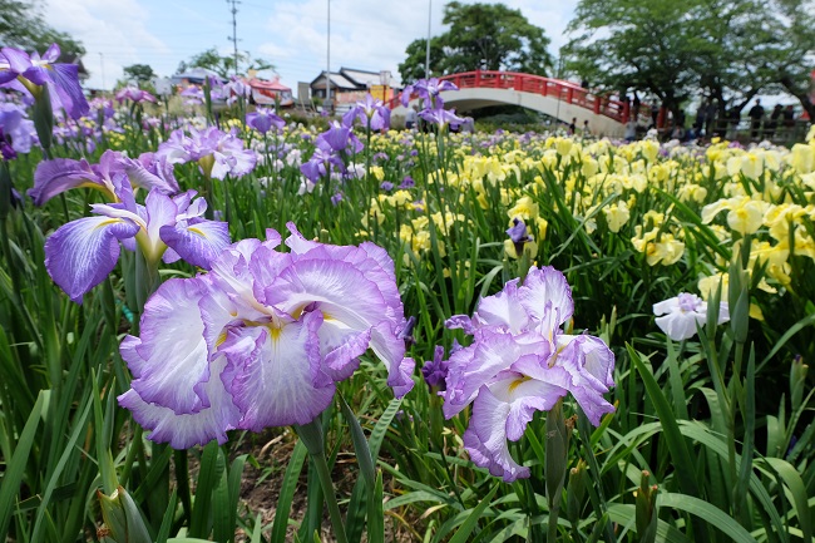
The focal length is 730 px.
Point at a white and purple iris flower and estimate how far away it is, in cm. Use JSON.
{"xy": [262, 339], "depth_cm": 38.9}
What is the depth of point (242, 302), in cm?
39.0
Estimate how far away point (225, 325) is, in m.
0.390
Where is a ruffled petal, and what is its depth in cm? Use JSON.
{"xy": [173, 349], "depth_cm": 39.0}
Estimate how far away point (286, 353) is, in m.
0.389
